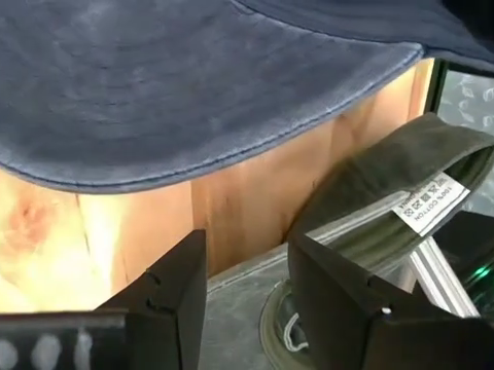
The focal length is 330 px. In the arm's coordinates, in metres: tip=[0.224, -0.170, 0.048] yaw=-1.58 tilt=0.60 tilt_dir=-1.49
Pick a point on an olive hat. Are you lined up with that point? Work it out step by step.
Olive hat: at (384, 210)
Where the gripper would land if lowered straight down: (185, 206)
Error right in the image ≈ 0.086 m
Error up in the image ≈ -0.007 m
Image right, in the arm's axes = (cos(yaw), sin(yaw)) = (cos(-1.58), sin(-1.58)) = (-0.009, -1.000)
Image up, in the arm's axes = (-sin(yaw), cos(yaw)) = (1.000, -0.009)
Move = error right × image right + error up × image up = 0.086 × (-0.009, -1.000) + (-0.007) × (1.000, -0.009) = (-0.008, -0.086) m
New position = tip + move = (0.224, -0.170) + (-0.008, -0.086) = (0.216, -0.256) m
Length of the move = √((-0.008)² + (-0.086)²) = 0.086 m
Lined up (within 0.02 m)? 0.086 ≥ 0.02, so no
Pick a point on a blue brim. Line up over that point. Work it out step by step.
Blue brim: at (147, 93)
Where the gripper would land if lowered straight down: (185, 206)
Error right in the image ≈ -0.028 m
Error up in the image ≈ 0.049 m
Image right, in the arm's axes = (cos(yaw), sin(yaw)) = (cos(-1.58), sin(-1.58)) = (-0.009, -1.000)
Image up, in the arm's axes = (-sin(yaw), cos(yaw)) = (1.000, -0.009)
Move = error right × image right + error up × image up = -0.028 × (-0.009, -1.000) + 0.049 × (1.000, -0.009) = (0.049, 0.028) m
New position = tip + move = (0.224, -0.170) + (0.049, 0.028) = (0.273, -0.142) m
Length of the move = √(0.049² + 0.028²) = 0.056 m
Lined up to begin with (within 0.02 m)? 0.056 ≥ 0.02, so no
